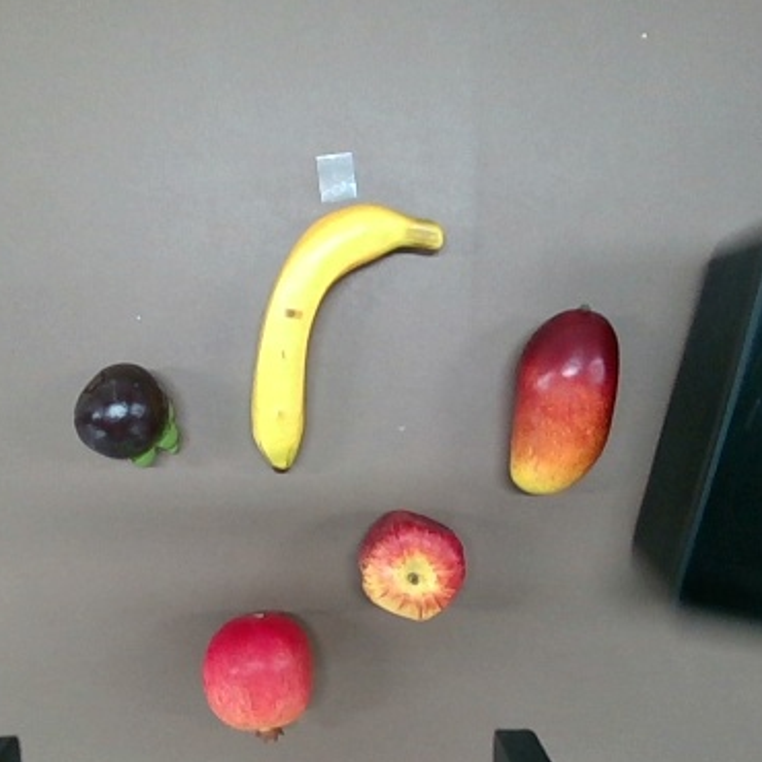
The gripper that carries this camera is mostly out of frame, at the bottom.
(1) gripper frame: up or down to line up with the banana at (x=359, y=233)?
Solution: up
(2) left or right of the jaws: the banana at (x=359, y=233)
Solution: right
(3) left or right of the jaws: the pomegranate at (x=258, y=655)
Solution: left
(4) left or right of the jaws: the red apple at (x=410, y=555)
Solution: right
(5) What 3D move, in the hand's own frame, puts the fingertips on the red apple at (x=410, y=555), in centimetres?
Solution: right 7.1 cm, then down 3.4 cm, then forward 33.8 cm
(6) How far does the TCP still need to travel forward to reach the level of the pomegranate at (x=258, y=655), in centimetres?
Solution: 34.9 cm
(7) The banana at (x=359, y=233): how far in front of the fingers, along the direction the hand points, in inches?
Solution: 13.9 in
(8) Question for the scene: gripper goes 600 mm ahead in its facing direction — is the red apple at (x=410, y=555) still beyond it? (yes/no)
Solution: no
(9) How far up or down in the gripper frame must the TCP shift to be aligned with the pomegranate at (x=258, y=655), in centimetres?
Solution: down 10.3 cm
